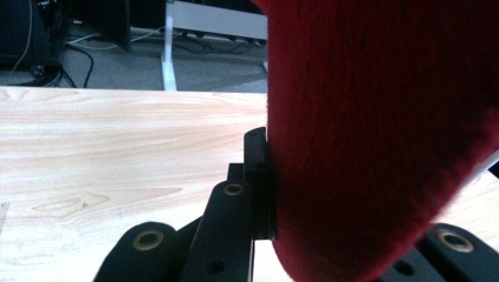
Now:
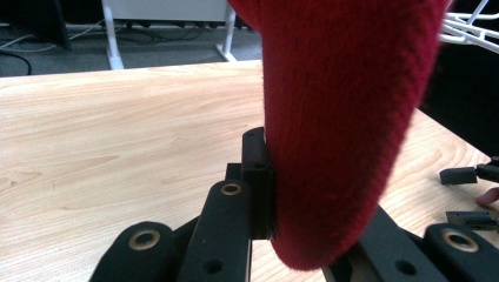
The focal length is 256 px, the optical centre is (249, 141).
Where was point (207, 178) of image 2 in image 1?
hidden
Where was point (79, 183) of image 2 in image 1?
[144, 215]
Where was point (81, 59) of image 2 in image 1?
[137, 60]
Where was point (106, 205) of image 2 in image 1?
hidden
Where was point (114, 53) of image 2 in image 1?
[168, 59]
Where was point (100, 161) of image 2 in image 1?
[164, 192]
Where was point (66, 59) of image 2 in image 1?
[124, 59]
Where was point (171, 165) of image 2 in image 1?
hidden
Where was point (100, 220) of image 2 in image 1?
hidden
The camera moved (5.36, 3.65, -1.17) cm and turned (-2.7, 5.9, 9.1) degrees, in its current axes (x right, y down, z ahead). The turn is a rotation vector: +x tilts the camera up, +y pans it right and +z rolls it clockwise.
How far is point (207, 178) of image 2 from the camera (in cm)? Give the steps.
In image 1: hidden, so can't triangulate
Estimated depth: about 29.3 cm
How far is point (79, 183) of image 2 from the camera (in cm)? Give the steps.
In image 1: (144, 215)
Lens distortion: small
Corrected for the turn = (144, 215) rotated by (2.7, -5.9, -9.1) degrees = (126, 223)
Disparity in x = 126 - 79 = 47 px
Pixels from centre = 126 - 249 = -123 px
Depth = (focal length * move right - pixels from centre * move ahead) / disparity = (256 * 5.36 - (-123) * (-1.17)) / 47 = (1372.16 - 143.91) / 47 = 1228.25 / 47 = 26.1 cm
